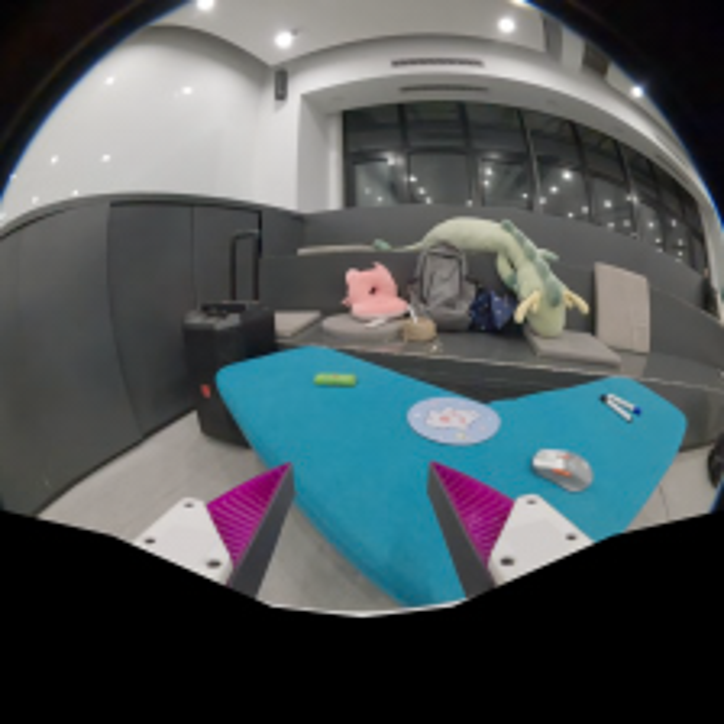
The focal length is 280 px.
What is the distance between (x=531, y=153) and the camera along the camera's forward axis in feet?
6.421

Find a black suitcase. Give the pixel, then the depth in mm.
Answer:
(218, 340), 907 mm

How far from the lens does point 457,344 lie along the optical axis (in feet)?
3.767

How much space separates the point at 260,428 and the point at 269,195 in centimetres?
235.9

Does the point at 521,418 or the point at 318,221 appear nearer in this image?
the point at 521,418

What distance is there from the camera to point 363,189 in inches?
106.06

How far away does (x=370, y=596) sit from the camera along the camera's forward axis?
536 millimetres

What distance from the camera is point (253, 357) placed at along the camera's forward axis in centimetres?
102.3

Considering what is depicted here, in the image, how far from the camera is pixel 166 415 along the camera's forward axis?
116.5cm

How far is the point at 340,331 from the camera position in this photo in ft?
4.135

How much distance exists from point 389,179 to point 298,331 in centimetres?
225.2

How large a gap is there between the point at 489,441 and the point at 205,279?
59.08 inches

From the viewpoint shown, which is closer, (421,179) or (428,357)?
(428,357)

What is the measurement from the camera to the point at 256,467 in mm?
988

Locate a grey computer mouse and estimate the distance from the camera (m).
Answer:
(564, 470), 0.338 m

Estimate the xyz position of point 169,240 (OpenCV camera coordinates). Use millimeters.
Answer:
(-931, -580, 1033)

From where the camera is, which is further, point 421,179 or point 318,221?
point 421,179

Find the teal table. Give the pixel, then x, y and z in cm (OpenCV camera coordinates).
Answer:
(389, 437), at (5.2, 14.7, 52.5)

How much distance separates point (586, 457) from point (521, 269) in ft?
3.314

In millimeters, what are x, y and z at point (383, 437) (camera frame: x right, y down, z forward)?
(39, 147, 525)
